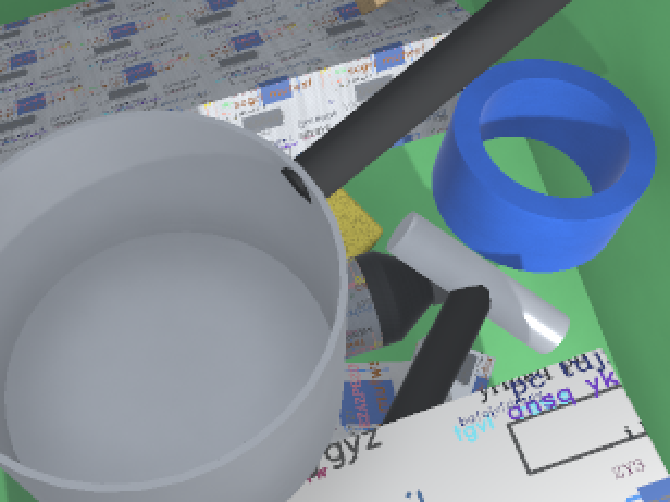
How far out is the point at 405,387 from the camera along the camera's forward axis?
538 mm

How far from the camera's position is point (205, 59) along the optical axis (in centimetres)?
54.7

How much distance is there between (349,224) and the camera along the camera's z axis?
637mm

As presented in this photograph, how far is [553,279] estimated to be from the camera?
2.230ft

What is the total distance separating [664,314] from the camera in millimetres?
585

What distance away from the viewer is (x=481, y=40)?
41.9cm

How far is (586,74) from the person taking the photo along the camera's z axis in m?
0.531

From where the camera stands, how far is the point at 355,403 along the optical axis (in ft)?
1.810
